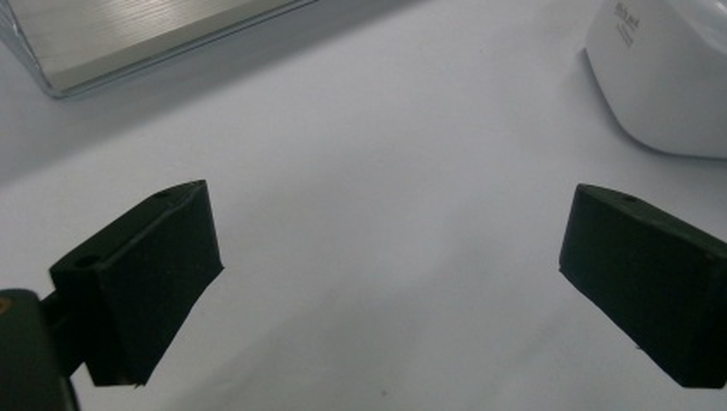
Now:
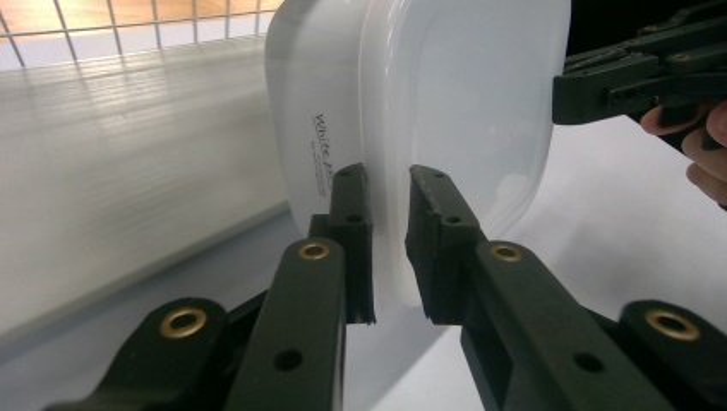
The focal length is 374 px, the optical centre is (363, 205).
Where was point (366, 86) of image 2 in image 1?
out of view
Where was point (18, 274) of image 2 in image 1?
[148, 18]
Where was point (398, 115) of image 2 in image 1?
out of view
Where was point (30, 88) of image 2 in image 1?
out of view
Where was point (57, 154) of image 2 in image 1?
out of view
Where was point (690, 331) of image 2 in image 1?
on the gripper
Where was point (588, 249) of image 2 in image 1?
out of view
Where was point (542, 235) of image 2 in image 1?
out of view
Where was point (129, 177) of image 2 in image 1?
out of view
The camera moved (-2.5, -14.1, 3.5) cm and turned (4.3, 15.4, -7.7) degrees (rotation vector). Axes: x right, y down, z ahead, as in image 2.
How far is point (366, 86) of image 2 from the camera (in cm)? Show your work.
Match in image 1: out of view, so can't triangulate
Depth by eye ≈ 10.1 cm
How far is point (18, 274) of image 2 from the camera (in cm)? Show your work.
Match in image 1: (148, 18)
Lens distortion: small
Corrected for the turn = (148, 18) rotated by (-4.3, -15.4, 7.7) degrees = (33, -22)
Parallax in y = -22 - 274 = -296 px
Pixels from centre = -22 - 205 = -227 px
Depth = (focal length × move down - pixels from centre × move ahead) / parallax = (374 × (-14.1) - (-227) × 3.5) / (-296) = (-5273.4 - (-794.5)) / (-296) = -4478.9 / (-296) = 15.1 cm
